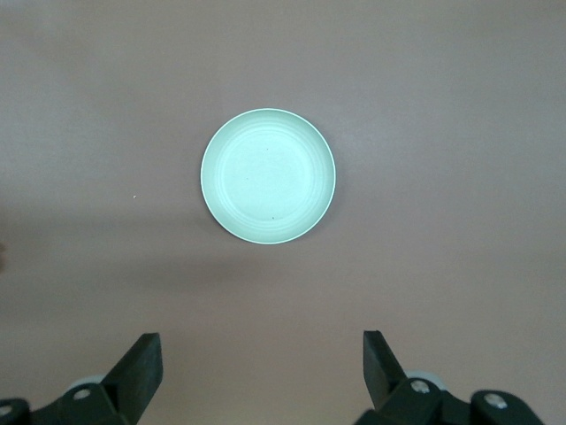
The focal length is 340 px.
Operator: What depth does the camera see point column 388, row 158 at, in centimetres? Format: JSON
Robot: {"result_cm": 59.3}
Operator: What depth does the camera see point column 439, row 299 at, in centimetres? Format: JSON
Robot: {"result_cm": 62.4}
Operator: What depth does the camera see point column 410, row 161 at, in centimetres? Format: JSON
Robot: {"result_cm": 59.4}
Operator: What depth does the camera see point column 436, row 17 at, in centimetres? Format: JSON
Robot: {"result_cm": 56.8}
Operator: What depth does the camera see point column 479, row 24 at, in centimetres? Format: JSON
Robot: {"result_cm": 57.1}
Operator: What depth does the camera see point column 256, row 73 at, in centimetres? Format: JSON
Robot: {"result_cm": 57.1}
